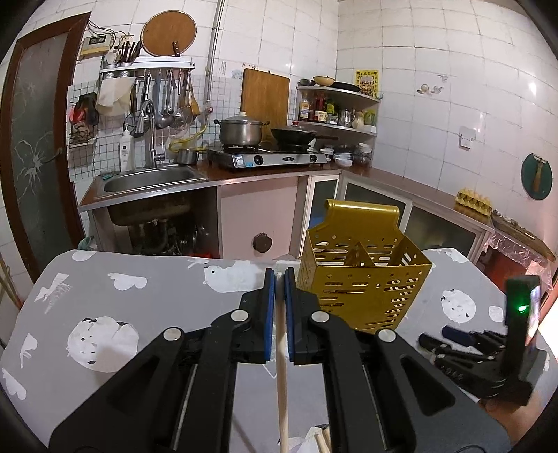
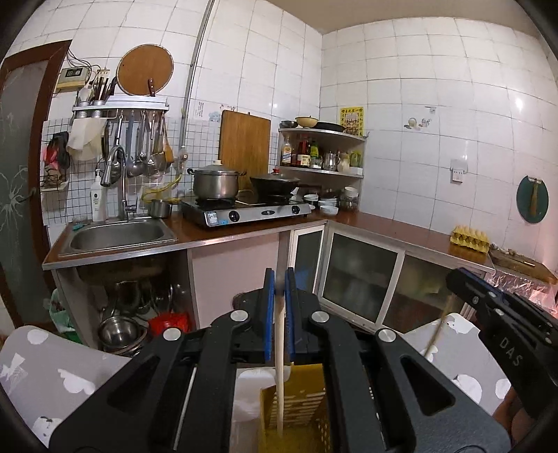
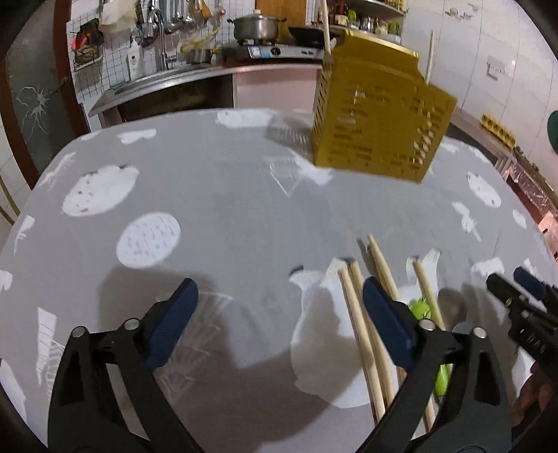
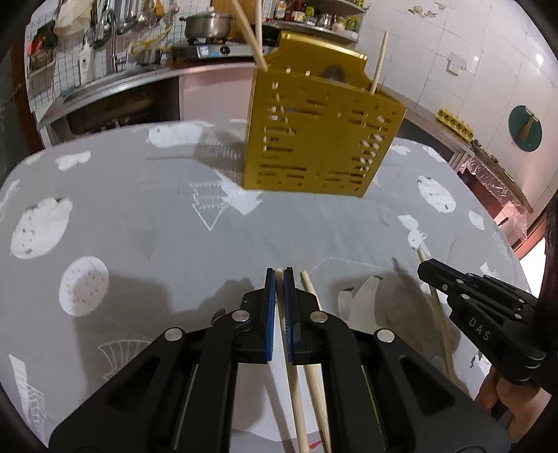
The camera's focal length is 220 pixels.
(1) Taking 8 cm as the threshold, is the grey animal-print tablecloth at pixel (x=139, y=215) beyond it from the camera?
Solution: yes
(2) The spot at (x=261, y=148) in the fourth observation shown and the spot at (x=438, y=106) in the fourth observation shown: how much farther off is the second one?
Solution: 92.1 cm
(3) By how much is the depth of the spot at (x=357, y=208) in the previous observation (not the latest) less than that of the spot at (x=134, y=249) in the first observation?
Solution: 99.7 cm
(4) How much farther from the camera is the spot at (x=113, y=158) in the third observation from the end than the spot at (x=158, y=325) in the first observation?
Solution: 51.9 cm
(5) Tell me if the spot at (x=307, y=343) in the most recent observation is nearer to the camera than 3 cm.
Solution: no
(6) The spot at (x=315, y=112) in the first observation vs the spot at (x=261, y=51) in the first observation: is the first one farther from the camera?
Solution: yes
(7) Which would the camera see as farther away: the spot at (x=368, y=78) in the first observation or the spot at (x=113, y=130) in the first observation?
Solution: the spot at (x=368, y=78) in the first observation
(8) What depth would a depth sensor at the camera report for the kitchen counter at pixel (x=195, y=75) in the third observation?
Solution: 65.3 cm
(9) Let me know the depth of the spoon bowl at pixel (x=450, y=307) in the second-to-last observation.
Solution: 12.9 cm
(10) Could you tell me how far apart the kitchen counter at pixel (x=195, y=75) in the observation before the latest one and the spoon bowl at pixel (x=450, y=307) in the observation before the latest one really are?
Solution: 95.4 cm
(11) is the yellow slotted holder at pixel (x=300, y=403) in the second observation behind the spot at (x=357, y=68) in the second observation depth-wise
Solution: no
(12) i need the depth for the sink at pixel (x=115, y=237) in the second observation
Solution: 73.0 cm
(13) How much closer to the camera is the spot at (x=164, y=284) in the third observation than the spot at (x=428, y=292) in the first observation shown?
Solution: 19.7 cm
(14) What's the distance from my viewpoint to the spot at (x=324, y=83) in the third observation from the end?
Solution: 187.2 cm
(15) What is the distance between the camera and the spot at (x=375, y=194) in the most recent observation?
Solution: 26.8 cm
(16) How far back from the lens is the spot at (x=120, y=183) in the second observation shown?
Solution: 95.8 cm
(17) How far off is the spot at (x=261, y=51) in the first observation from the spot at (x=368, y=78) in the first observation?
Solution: 101.9 cm
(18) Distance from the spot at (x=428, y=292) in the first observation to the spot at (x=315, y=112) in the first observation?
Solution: 169.5 cm
